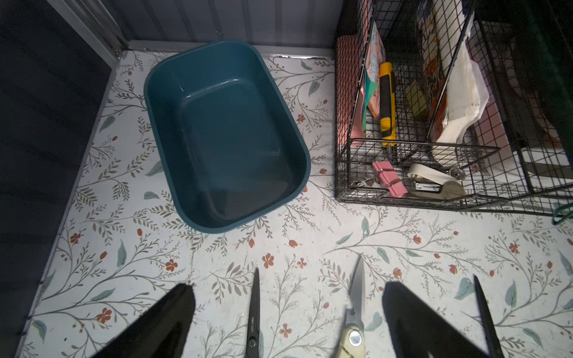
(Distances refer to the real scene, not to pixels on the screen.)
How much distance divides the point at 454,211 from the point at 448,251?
0.06 metres

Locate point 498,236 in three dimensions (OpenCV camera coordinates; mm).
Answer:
(299, 77, 282)

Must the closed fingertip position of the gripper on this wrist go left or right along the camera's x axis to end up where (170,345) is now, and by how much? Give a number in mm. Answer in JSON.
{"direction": "left", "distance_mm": 46}

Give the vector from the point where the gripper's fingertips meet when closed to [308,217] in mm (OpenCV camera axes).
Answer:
(31, 2, 190)

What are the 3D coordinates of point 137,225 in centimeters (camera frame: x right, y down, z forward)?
(-20.7, 6.1, 27.8)

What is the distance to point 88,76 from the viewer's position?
1.169 ft

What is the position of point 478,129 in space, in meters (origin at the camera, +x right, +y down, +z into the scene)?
(0.294, -0.070, 0.306)

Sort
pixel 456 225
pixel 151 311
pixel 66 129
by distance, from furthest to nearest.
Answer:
pixel 66 129
pixel 456 225
pixel 151 311

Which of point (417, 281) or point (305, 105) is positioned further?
point (305, 105)

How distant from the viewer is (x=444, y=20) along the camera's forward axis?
22.8 centimetres

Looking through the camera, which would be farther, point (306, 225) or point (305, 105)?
point (305, 105)

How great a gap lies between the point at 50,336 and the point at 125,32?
46.6cm

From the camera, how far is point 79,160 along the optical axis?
34.6cm

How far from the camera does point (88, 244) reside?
269 mm

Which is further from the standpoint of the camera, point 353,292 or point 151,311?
point 353,292

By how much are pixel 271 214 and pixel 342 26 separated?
0.34 meters

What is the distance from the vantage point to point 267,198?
0.947ft

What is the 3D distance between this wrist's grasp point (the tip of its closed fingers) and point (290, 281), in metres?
0.18

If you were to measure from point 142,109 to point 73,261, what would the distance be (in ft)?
0.74

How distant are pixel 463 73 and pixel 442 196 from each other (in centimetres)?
13.8

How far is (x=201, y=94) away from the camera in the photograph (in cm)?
34.1

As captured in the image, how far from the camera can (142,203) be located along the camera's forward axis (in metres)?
0.29

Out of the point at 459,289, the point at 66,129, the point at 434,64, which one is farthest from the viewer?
the point at 66,129

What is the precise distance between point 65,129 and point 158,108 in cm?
18.7

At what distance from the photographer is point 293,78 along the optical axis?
357mm

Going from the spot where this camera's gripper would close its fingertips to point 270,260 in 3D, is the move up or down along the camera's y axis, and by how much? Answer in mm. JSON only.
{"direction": "down", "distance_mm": 53}

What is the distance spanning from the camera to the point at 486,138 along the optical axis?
0.29 m
